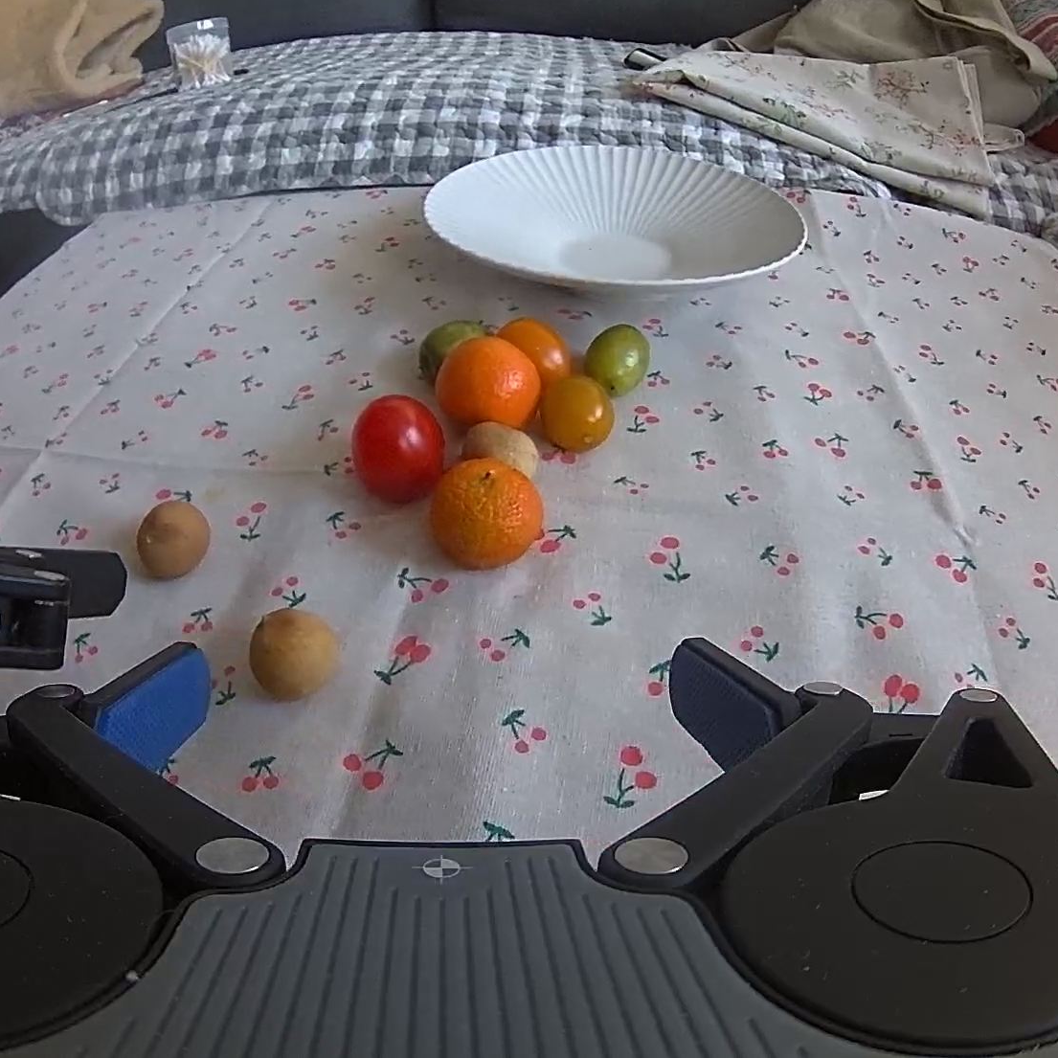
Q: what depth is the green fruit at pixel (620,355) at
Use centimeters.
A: around 29.3 cm
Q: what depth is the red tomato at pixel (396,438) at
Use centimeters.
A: around 25.2 cm
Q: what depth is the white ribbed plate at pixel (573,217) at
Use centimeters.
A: around 42.4 cm
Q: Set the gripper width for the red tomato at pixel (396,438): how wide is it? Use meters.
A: around 0.033 m
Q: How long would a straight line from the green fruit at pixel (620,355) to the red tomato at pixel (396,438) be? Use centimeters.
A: around 10.7 cm
